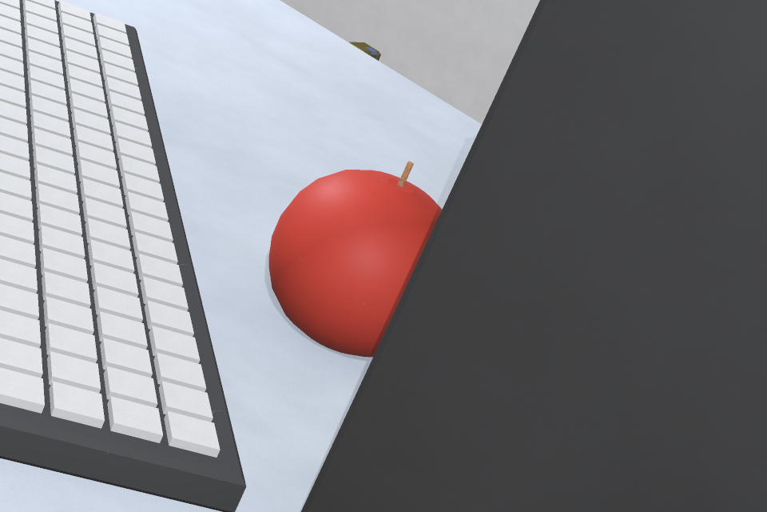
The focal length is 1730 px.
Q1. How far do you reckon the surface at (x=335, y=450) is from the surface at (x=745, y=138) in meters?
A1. About 0.154m.

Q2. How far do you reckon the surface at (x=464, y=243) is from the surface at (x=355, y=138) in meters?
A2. About 0.468m.

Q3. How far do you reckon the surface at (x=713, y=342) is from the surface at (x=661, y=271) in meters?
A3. About 0.023m.

